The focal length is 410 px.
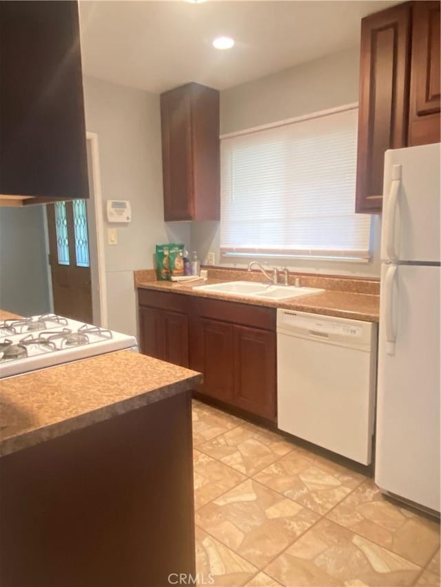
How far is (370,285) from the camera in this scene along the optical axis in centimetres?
264

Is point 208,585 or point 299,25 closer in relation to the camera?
point 208,585

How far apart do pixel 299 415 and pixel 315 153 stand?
1.75 metres

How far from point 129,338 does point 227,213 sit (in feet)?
7.32

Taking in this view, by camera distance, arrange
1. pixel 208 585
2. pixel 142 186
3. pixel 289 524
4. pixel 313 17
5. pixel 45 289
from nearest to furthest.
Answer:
pixel 208 585 → pixel 289 524 → pixel 313 17 → pixel 142 186 → pixel 45 289

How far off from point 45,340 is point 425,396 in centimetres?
156

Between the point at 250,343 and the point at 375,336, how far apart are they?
0.85 metres

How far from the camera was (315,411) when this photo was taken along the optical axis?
93.0 inches

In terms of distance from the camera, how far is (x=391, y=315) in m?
1.85

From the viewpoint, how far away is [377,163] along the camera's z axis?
7.53 ft

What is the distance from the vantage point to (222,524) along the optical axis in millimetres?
1861

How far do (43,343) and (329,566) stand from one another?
1381mm

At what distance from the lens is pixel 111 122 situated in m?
3.20

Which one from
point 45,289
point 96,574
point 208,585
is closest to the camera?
point 96,574

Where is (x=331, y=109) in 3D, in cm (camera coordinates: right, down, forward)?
(73, -121, 273)

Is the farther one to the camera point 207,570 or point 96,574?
point 207,570

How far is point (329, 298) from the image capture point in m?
2.58

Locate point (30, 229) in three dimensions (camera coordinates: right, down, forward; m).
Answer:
(-2.16, -0.73, 4.72)

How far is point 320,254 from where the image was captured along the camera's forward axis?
2.93 m

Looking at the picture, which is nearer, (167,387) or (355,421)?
(167,387)

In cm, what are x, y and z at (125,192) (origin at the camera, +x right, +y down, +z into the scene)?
(-76, -82, 334)

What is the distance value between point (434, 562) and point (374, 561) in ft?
0.77

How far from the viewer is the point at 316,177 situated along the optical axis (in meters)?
2.89
